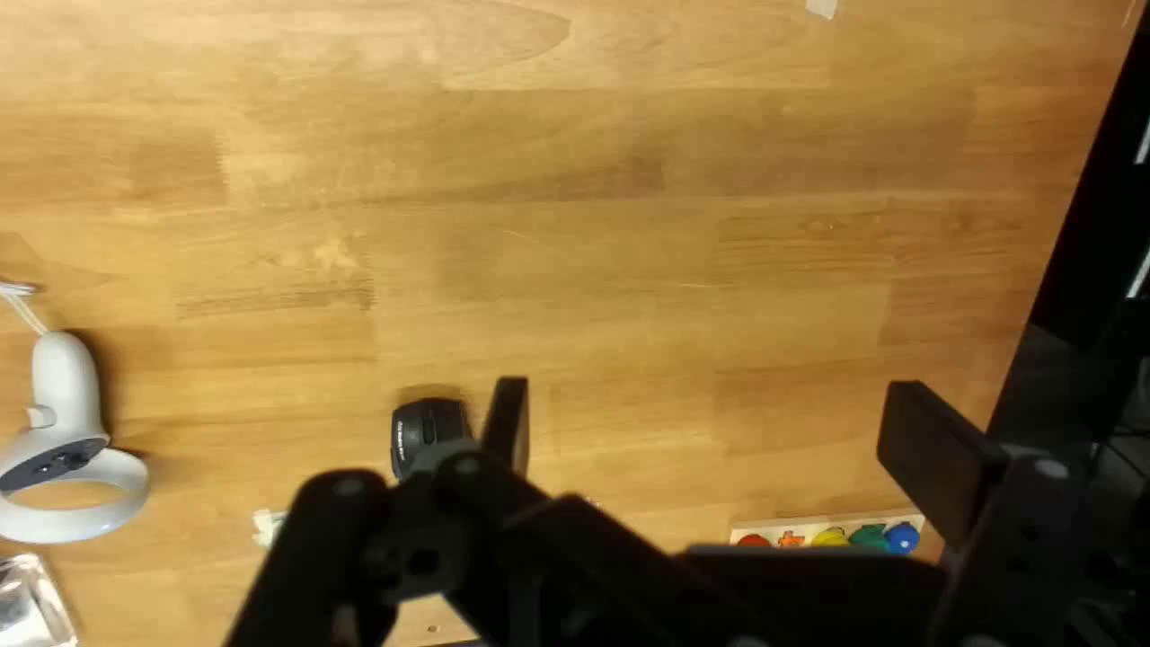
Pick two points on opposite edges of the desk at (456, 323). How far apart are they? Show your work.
True size ≈ 77.4 cm
Edges: (53, 323), (1022, 323)
Apparent size = 1022 - 53 = 969 px
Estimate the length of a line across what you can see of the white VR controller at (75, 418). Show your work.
True size ≈ 13.5 cm
Edges: (75, 336), (75, 542)
Apparent size = 542 - 336 = 206 px
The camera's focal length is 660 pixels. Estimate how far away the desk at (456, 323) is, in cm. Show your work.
Distance from the camera = focal length × true size / apparent size = 660 × 77.4 / 969 = 52.7 cm
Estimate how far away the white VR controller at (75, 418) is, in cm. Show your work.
Distance from the camera = focal length × true size / apparent size = 660 × 13.5 / 206 = 43.3 cm
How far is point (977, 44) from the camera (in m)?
0.472
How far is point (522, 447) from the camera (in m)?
0.140
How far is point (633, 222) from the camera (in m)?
0.489
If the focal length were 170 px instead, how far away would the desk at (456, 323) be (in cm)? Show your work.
Distance from the camera = focal length × true size / apparent size = 170 × 77.4 / 969 = 13.6 cm
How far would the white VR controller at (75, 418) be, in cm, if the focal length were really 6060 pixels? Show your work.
Distance from the camera = focal length × true size / apparent size = 6060 × 13.5 / 206 = 397.1 cm
